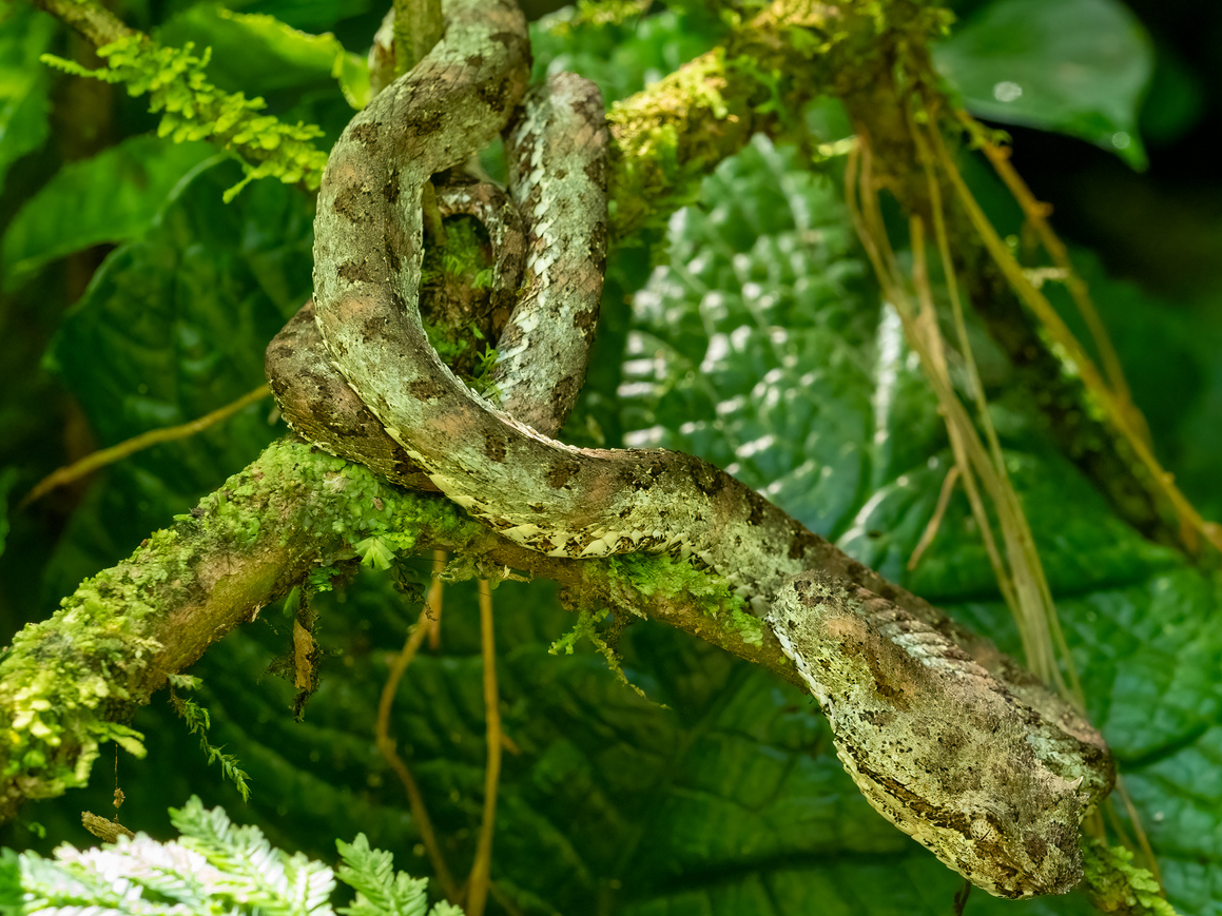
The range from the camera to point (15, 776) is 0.168 metres.
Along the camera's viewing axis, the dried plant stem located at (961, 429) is 0.260 metres out.
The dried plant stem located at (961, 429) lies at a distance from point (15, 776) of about 0.157 metres.
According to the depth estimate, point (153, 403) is 0.258 metres from the camera.
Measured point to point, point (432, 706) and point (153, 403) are 0.071 metres apart.
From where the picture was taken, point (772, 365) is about 0.276 metres away.
